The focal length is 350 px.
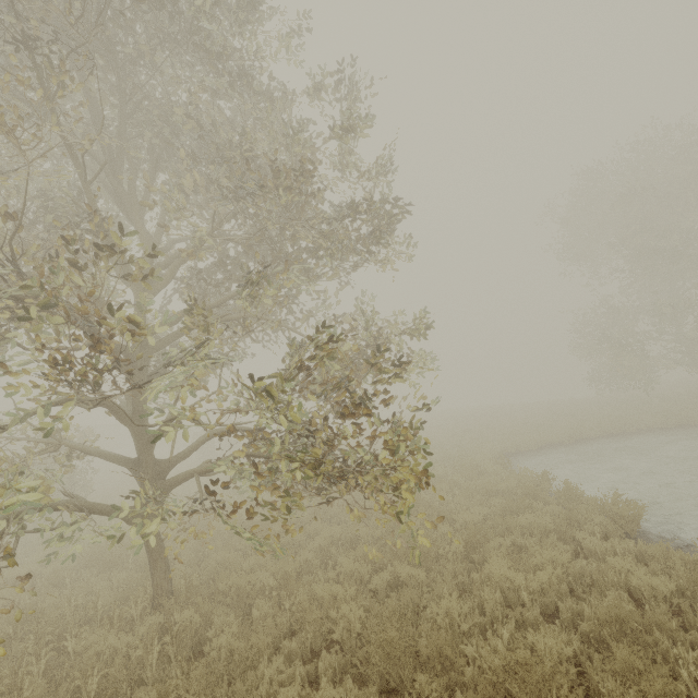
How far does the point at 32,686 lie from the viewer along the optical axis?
14.9 feet

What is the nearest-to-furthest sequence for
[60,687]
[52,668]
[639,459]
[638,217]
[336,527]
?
1. [60,687]
2. [52,668]
3. [336,527]
4. [639,459]
5. [638,217]

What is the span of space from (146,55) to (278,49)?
248 cm

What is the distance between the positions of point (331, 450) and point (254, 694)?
9.39 ft

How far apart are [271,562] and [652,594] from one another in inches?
258

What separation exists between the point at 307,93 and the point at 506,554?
10.2 m

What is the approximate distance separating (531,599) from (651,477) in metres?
8.77

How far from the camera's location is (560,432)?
61.0 ft

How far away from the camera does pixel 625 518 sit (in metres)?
7.33

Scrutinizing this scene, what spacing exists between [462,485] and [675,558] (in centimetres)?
616

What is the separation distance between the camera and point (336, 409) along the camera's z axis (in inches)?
215

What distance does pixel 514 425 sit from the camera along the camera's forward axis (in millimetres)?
21938

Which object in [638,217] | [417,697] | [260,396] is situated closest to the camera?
[260,396]

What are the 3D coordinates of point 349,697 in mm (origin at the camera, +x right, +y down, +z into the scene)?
(6, 3968, 3975)

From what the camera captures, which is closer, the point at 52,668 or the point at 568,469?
the point at 52,668

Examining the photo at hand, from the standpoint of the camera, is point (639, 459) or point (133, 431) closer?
point (133, 431)

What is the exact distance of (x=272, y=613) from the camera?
5895 millimetres

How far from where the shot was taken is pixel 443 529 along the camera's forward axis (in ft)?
25.5

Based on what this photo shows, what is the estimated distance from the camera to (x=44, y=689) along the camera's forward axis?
4516 millimetres

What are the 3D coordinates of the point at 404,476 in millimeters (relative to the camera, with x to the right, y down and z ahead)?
(695, 1604, 4406)

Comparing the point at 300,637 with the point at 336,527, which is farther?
the point at 336,527

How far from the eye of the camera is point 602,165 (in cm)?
2372

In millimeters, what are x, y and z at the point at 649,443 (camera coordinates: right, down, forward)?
(12847, 4034, 14922)
